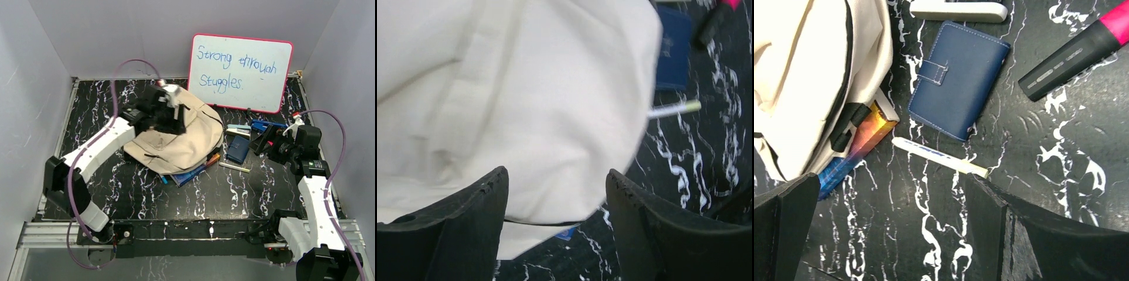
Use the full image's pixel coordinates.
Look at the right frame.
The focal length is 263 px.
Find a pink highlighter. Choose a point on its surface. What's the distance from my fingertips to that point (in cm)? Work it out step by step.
Where the fingertips would meet: at (890, 179), depth ≈ 14.9 cm
Pink highlighter: at (1094, 45), depth ≈ 20.2 cm
Forward = object depth - fingertip depth = 20.2 - 14.9 = 5.3 cm
Right of the fingertips ≈ 15.6 cm
Down from the fingertips ≈ -9.7 cm
Straight-line distance = √(forward² + right² + down²) = √(5.3² + 15.6² + (-9.7)²) = 19.1 cm
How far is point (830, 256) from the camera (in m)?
0.432
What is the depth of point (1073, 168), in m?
0.227
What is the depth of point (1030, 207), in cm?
9.3
